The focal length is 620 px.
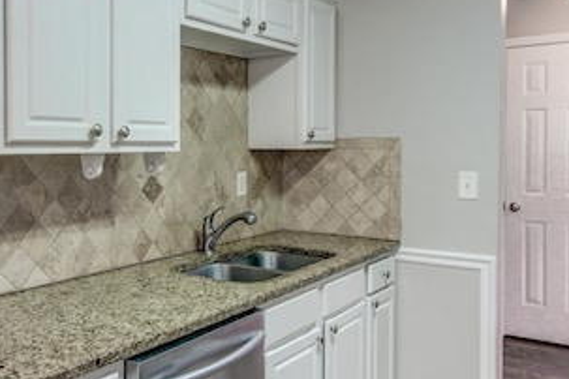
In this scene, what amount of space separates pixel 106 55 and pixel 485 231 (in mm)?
1998

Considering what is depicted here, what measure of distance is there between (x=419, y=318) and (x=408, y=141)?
86cm

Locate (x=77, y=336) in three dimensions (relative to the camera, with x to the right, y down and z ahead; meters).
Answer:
(-0.50, 0.36, 1.45)

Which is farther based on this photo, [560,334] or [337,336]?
[560,334]

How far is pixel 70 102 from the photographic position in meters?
1.71

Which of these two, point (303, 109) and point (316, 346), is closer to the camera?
point (316, 346)

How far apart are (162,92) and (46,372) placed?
111cm

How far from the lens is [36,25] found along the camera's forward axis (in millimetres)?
1584

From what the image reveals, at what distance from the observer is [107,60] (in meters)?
1.84

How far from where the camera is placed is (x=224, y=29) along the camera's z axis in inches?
95.6

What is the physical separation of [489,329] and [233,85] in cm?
165

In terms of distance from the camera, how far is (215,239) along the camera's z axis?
274 cm

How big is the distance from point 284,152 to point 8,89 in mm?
2101

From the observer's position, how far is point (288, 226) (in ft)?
11.5

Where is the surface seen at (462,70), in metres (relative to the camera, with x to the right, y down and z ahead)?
(0.79, -0.54, 3.13)

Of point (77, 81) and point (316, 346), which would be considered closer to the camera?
point (77, 81)

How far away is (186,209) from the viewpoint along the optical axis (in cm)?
273

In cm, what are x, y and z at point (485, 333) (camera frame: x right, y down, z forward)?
(90, 67, 308)

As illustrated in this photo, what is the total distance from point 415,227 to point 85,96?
195cm

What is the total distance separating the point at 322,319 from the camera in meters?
2.44

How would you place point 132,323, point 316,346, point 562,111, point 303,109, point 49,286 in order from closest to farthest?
1. point 132,323
2. point 49,286
3. point 316,346
4. point 303,109
5. point 562,111

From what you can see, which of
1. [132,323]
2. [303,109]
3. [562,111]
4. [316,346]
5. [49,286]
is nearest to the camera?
[132,323]

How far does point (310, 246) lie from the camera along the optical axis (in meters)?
3.02
